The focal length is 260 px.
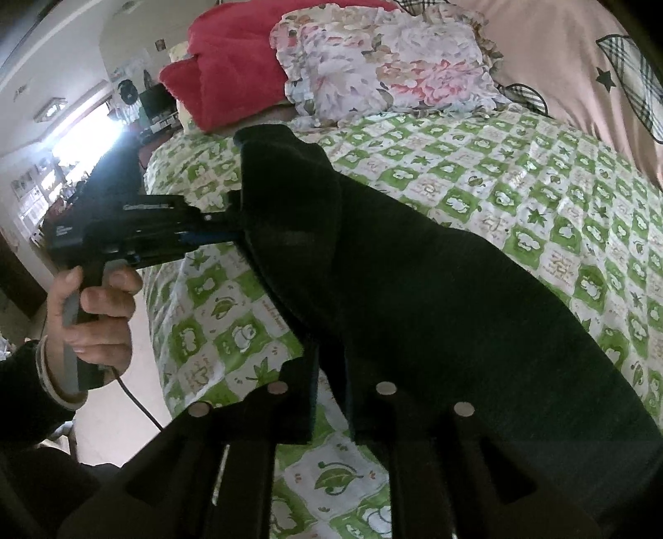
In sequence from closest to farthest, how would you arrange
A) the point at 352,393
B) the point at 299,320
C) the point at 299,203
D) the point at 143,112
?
the point at 352,393
the point at 299,320
the point at 299,203
the point at 143,112

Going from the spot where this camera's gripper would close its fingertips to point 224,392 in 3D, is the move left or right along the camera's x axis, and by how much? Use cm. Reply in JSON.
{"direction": "left", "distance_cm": 7.4}

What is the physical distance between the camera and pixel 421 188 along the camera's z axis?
24.5 centimetres

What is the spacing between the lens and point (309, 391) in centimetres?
8.4

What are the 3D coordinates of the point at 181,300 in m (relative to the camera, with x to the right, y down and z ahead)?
(-0.141, 0.025, 0.211)

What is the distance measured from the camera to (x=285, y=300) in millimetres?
169

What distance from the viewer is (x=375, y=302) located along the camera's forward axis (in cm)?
15.5

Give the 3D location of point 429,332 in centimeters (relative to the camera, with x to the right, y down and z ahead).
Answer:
(5.7, 3.4, 13.6)

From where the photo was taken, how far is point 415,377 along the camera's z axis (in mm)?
124

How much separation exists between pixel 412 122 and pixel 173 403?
1.559ft

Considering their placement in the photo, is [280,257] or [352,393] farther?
[280,257]

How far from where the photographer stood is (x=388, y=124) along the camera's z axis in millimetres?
358

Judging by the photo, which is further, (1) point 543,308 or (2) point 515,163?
(2) point 515,163

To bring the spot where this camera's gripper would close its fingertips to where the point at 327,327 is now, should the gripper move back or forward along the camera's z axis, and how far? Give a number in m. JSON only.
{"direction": "forward", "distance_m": 0.022}

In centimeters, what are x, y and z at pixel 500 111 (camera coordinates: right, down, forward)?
(30.4, -29.0, 30.8)

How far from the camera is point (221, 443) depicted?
0.063 m

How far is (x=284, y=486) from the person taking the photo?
107 mm

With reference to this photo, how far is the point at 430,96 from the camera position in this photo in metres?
0.331

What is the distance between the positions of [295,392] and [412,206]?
0.662 feet

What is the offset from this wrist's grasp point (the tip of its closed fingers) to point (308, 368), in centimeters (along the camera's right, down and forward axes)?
(-1.0, 0.1, -3.3)

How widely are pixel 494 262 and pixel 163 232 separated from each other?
0.214 meters

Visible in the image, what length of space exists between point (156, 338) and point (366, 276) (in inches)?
8.20

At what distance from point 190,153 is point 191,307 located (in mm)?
378

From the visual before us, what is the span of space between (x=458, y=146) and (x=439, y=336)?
0.920 feet

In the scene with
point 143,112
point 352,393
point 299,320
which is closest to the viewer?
point 352,393

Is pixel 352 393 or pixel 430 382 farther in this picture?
pixel 430 382

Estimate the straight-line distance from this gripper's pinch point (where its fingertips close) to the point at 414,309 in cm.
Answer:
5.5
